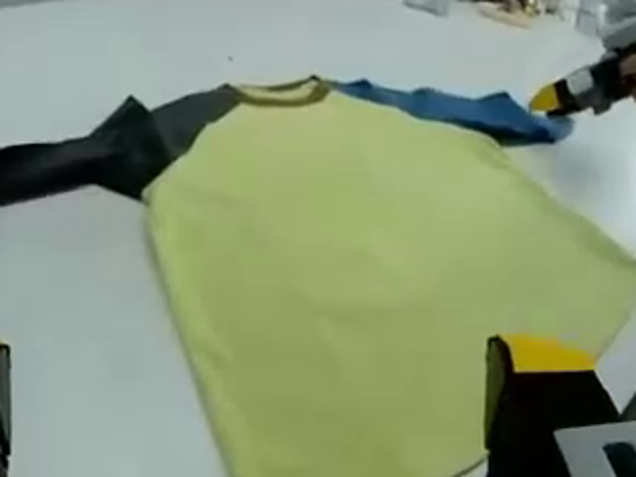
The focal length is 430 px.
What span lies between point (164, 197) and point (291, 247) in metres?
0.10

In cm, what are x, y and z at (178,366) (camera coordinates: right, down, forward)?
(-7.0, 6.9, 20.9)

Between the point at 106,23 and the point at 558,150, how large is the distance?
2.230 feet

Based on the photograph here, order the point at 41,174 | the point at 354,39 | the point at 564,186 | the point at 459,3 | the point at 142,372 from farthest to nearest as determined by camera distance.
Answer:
the point at 459,3, the point at 354,39, the point at 564,186, the point at 41,174, the point at 142,372

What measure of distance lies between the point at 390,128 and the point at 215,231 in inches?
8.57

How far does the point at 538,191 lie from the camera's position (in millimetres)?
367

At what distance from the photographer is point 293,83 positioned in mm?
452

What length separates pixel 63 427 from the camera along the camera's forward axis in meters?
0.17

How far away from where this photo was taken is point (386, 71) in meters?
0.53

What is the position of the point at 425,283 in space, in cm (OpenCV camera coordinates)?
(7.0, 3.1, 27.3)

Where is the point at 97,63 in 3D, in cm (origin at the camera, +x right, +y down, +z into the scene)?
(-26.9, -20.9, 44.3)

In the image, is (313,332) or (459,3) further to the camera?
(459,3)

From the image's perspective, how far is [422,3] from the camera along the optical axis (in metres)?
0.89

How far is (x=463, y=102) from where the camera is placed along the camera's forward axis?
1.593 ft

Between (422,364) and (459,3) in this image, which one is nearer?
(422,364)

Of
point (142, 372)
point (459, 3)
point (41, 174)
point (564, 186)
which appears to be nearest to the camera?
point (142, 372)

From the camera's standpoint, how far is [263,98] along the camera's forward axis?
41.6 cm

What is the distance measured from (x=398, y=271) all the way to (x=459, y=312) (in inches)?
1.91

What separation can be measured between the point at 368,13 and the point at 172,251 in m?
0.70

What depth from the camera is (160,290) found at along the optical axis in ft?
0.79

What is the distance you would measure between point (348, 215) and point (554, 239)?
0.586 ft

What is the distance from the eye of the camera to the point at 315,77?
475 mm

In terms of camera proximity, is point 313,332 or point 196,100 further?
point 196,100
